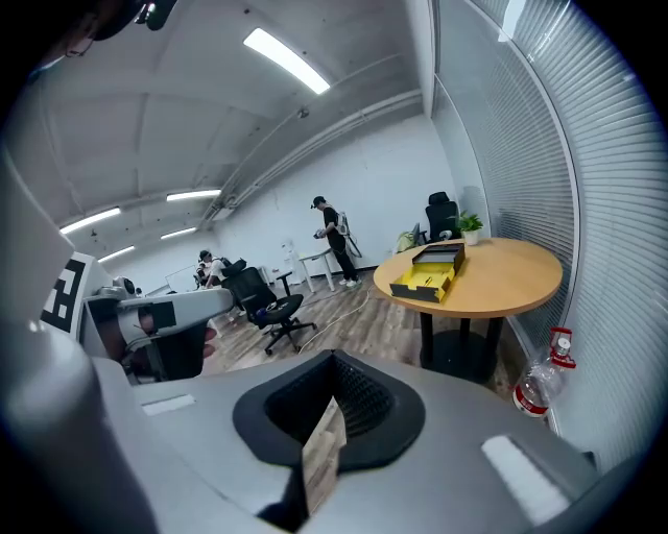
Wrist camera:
### When you look at this picture and think about how far things are from the camera, which would you say is nearer, the spot at (232, 221) or the box at (433, 273)?
The box at (433, 273).

### Work out how far the spot at (410, 215) is from the box at (433, 273). In meters, please.
2.39 m.

### The spot at (217, 252) or the spot at (433, 180), which one's closer?
The spot at (433, 180).

### So which is further, the spot at (319, 290) or the spot at (410, 215)?
The spot at (319, 290).

### Tell me how far into the scene the spot at (243, 253) sits, measured from the camera. In meters, please.
5.51 m.

### Measure how far the spot at (294, 142) and the spot at (319, 290) are from each other. In meters, please.
3.34 m.

### distance from camera to the spot at (294, 142)? In meters, please.
2.92 m.

